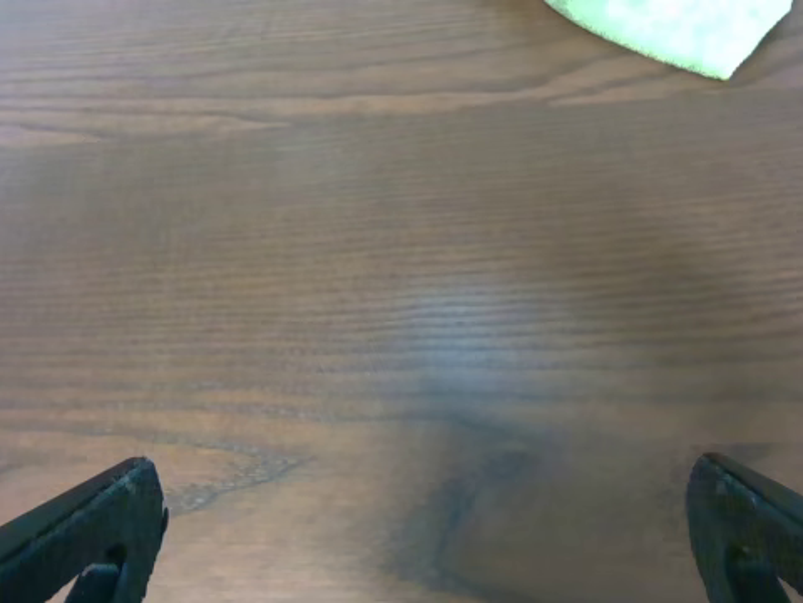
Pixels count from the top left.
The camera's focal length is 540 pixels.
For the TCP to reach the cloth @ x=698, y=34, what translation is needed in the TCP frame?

13.9 cm to the right; 8.0 cm up; 22.9 cm forward

